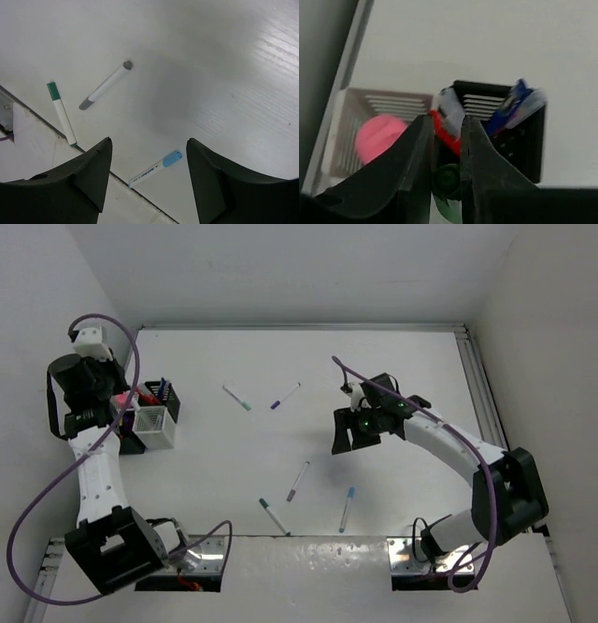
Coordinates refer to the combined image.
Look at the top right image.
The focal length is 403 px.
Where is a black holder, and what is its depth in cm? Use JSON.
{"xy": [526, 143], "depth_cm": 35.2}
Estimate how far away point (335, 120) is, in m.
0.32
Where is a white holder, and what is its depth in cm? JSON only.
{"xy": [378, 104], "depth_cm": 36.5}
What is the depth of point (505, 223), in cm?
3.3
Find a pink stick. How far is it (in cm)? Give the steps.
Location: (379, 137)
Endpoints: (357, 155), (395, 116)
Apparent size = sqrt((395 - 357)^2 + (155 - 116)^2) = 54 px
Physical size: about 3.9 cm
Distance = focal length * physical size / apparent size = 403 * 3.9 / 54 = 29.1 cm
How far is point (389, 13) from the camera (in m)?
0.48
